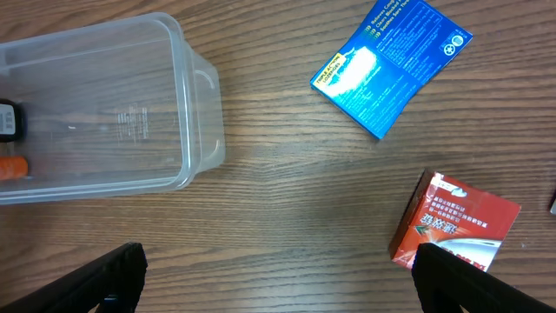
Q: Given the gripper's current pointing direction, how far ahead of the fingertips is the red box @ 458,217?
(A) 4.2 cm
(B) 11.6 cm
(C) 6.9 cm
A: (B)
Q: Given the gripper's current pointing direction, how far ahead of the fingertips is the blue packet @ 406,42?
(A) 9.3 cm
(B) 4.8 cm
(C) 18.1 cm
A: (C)
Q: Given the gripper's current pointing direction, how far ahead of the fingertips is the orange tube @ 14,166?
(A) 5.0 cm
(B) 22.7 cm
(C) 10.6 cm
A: (B)
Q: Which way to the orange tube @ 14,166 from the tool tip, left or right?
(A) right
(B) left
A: (B)
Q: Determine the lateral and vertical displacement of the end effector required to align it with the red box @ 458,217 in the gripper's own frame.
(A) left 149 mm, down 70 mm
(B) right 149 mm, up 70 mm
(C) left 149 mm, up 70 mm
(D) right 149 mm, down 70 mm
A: (D)
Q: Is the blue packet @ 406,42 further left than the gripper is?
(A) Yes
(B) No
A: (B)
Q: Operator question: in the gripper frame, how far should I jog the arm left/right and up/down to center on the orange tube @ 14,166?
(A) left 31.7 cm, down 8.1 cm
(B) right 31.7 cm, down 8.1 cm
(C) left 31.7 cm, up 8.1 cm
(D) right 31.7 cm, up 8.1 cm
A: (A)
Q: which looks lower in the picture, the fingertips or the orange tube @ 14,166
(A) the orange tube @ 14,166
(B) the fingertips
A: (B)
